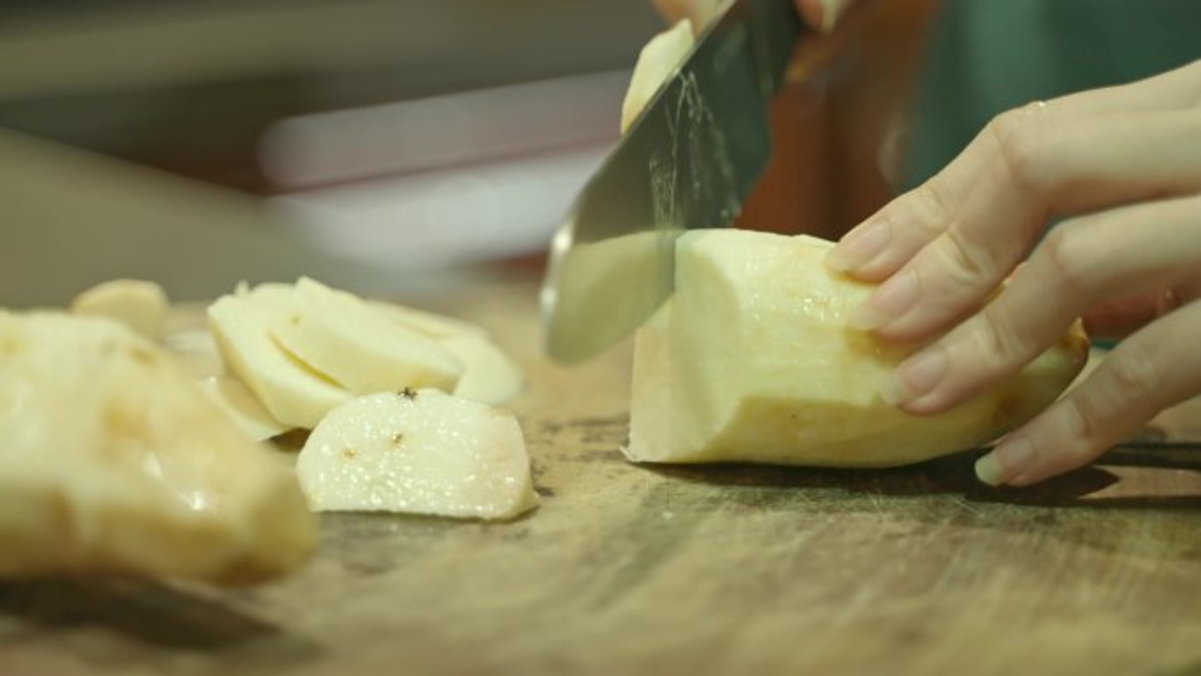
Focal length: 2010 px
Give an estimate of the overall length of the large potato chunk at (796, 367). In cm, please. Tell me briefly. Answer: The longest side of the large potato chunk at (796, 367) is approximately 9.5 cm.
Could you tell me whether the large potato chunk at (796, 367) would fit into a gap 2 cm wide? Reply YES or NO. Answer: NO
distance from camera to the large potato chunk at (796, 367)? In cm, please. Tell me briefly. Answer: In camera coordinates, the large potato chunk at (796, 367) has a depth of 45.3 cm.
